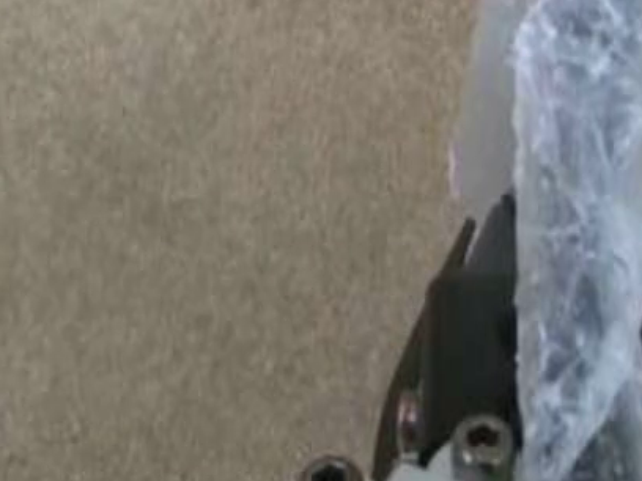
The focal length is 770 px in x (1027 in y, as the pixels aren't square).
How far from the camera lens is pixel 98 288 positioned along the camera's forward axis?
14.45 inches

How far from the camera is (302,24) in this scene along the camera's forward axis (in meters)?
0.421

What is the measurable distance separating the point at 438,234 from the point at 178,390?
0.134 metres

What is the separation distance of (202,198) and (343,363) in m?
0.091

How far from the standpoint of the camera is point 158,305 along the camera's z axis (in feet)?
1.199

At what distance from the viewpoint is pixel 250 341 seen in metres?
0.362

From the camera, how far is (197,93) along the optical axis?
1.321 feet

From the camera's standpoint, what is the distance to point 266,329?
36.4 centimetres

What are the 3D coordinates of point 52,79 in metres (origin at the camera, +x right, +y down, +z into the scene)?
(-0.126, -0.058, 0.400)

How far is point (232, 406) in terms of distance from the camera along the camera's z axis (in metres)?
0.352

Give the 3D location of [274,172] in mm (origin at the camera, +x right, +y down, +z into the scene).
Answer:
(-21, -25, 391)

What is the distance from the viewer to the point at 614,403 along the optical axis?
3.80 inches

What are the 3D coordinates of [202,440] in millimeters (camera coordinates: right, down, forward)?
(-50, 66, 346)

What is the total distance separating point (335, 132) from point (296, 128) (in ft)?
0.065

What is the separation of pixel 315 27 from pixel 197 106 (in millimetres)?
71

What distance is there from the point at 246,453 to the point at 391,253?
3.90 inches

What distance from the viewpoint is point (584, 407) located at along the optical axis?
9.7 centimetres
